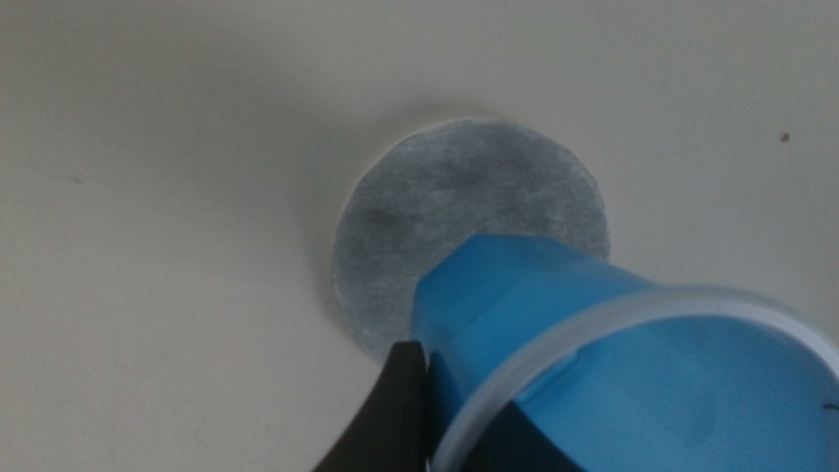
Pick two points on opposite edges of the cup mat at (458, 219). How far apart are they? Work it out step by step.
Real span ≈ 8.6 cm
Opposite edges: (333, 276), (581, 165)
Apparent span = √((581 − 333)² + (276 − 165)²) = 272 px
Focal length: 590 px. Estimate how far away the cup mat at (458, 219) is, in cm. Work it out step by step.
Distance from the camera = focal length × real span ÷ apparent span = 590 × 8.6 ÷ 272 = 18.7 cm
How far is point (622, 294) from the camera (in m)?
0.19
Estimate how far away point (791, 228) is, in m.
0.21
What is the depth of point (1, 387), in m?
0.18
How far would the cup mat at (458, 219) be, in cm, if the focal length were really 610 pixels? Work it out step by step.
Distance from the camera = focal length × real span ÷ apparent span = 610 × 8.6 ÷ 272 = 19.3 cm
